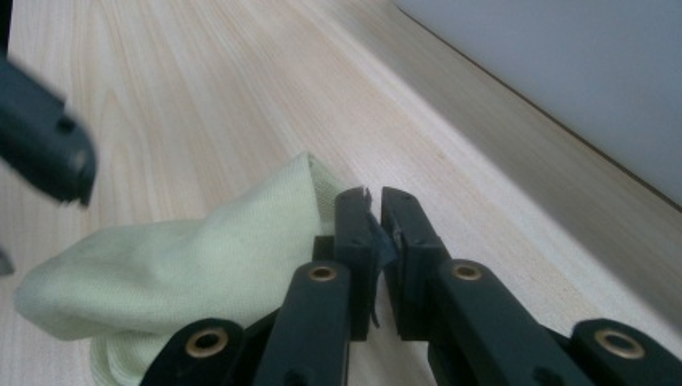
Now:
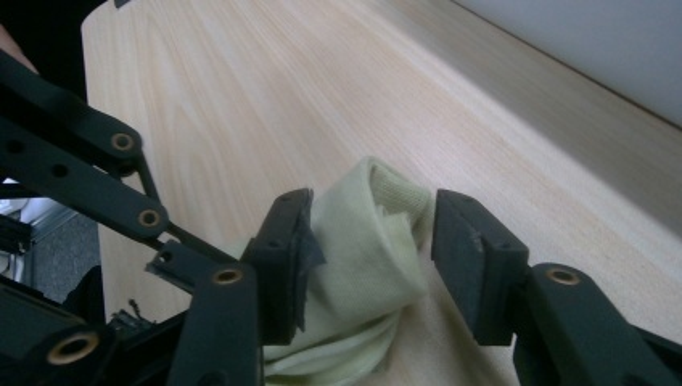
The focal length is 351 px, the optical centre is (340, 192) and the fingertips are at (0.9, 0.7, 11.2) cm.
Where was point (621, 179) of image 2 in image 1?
[551, 201]
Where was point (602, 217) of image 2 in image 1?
[530, 237]
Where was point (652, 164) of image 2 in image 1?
[579, 189]
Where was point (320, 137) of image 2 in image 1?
[259, 135]
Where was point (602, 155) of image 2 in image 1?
[535, 176]
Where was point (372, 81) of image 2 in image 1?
[320, 83]
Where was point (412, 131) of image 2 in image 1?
[354, 136]
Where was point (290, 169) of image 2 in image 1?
[222, 166]
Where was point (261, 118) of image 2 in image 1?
[199, 111]
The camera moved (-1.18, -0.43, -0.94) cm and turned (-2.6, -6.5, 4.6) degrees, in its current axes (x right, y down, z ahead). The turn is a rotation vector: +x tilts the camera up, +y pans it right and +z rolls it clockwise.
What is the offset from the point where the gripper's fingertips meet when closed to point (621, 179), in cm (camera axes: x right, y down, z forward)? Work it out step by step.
Same point in image 1: (551, 201)
Lens distortion: small
With the camera's turn undone = (551, 201) rotated by (2.6, 6.5, -4.6) degrees = (609, 165)
Disparity in y = 165 - 179 = -14 px
Pixels from centre = 165 - 192 = -27 px
Depth = (focal length * move down - pixels from centre * move ahead) / disparity = (351 * (-0.43) - (-27) * (-0.94)) / (-14) = (-150.93 - 25.38) / (-14) = -176.31 / (-14) = 12.6 cm
Right of the camera = (x - centre x) * depth / focal length = (621 - 340) * 12.6 / 351 = 10.1 cm
Down from the camera = (y - centre y) * depth / focal length = (179 - 192) * 12.6 / 351 = -0.5 cm
From the fingertips = (right, down, depth) - fingertips = (10.1, -0.5, 12.6) - (0.9, 0.7, 11.2) = (9.2, -1.2, 1.4) cm
If I closed now, would that point be between the fingertips? no
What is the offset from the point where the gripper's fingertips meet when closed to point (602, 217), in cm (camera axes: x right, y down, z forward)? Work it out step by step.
Same point in image 1: (530, 237)
Lens distortion: small, but the parallax is too slight for a reliable depth
Estimated depth ≈ 11.9 cm
Right of the camera = (x - centre x) * depth / focal length = (602 - 340) * 11.9 / 351 = 8.9 cm
Down from the camera = (y - centre y) * depth / focal length = (217 - 192) * 11.9 / 351 = 0.8 cm
From the fingertips = (right, down, depth) - fingertips = (8.9, 0.8, 11.9) - (0.9, 0.7, 11.2) = (8.0, 0.1, 0.7) cm
If I closed now, would that point be between the fingertips? no
